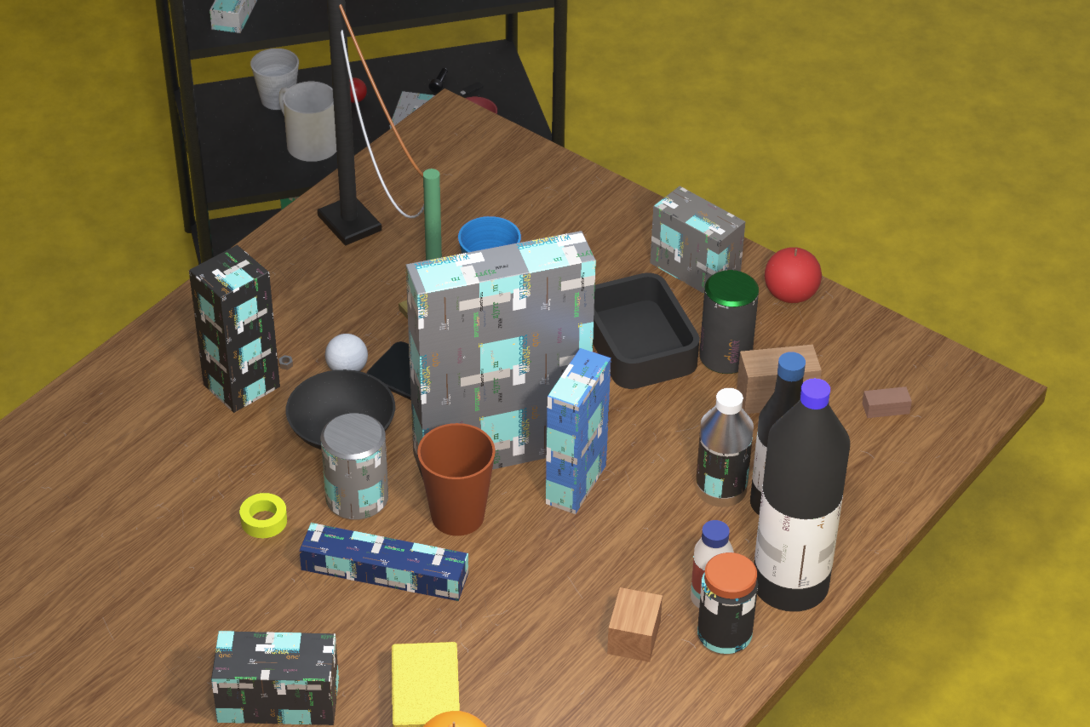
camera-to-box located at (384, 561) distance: 9 feet
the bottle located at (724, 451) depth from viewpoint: 9 feet
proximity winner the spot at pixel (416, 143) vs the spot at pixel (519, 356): The spot at pixel (519, 356)
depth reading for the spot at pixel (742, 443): 9 feet
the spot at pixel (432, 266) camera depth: 8 feet
